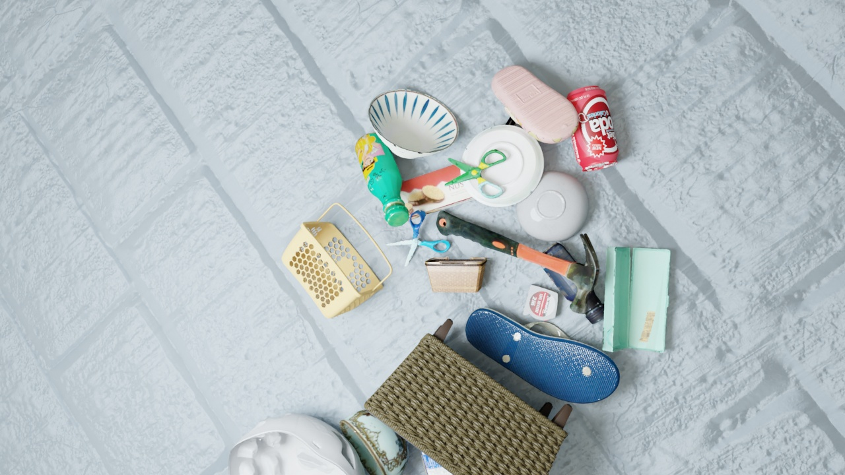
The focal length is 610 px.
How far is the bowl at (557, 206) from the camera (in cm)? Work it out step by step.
Edge pixels: (516, 206), (588, 206)
Actual span parallel to the image plane: about 13.3 cm
Span in pixels = 588 - 516 = 72 px
Distance from the camera = focal length * actual span / span in pixels = 610 * 13.3 / 72 = 112.7 cm
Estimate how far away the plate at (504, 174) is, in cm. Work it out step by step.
Edge pixels: (459, 160), (544, 160)
Actual span parallel to the image plane: about 15.6 cm
Span in pixels = 544 - 459 = 85 px
Distance from the camera = focal length * actual span / span in pixels = 610 * 15.6 / 85 = 112.0 cm
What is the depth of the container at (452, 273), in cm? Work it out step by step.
Edge pixels: (426, 269), (484, 269)
Actual span parallel to the image plane: about 11.2 cm
Span in pixels = 484 - 426 = 58 px
Distance from the camera = focal length * actual span / span in pixels = 610 * 11.2 / 58 = 117.8 cm
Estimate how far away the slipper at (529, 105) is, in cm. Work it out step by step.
Edge pixels: (496, 73), (572, 134)
Actual span parallel to the image plane: about 18.0 cm
Span in pixels = sqrt((572 - 496)^2 + (134 - 73)^2) = 97 px
Distance from the camera = focal length * actual span / span in pixels = 610 * 18.0 / 97 = 113.2 cm
